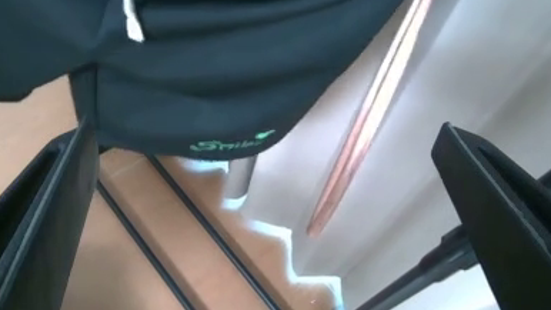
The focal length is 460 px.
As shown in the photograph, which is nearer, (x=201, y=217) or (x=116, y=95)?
(x=116, y=95)

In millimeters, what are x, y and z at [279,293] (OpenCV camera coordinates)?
(6, 344, 1143)

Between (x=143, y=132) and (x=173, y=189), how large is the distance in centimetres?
74.0

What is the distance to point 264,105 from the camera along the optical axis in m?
0.48

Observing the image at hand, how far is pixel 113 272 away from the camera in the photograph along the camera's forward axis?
3.545ft

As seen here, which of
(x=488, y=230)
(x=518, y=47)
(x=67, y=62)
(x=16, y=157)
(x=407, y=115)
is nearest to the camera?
(x=488, y=230)

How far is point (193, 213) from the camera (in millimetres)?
1197

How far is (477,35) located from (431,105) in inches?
4.72

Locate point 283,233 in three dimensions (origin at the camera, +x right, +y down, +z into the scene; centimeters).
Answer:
(1.8, 20.6, 121.3)

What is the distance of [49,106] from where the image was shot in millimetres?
1255

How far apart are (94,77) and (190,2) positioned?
13.7 cm

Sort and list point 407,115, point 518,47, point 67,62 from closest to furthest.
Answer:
point 67,62
point 518,47
point 407,115

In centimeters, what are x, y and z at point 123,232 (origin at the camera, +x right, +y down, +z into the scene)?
(-38.6, 19.6, 113.3)

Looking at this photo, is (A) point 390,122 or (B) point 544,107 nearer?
(B) point 544,107

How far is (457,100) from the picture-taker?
0.59 meters

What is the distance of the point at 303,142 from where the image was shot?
88.0 centimetres

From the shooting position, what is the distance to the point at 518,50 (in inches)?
19.81

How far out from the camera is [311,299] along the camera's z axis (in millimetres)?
1153

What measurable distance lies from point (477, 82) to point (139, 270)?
34.01 inches

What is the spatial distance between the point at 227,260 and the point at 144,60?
2.716 feet

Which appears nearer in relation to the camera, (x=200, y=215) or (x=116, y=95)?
(x=116, y=95)

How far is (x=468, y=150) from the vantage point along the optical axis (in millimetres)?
135

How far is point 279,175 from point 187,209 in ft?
1.04
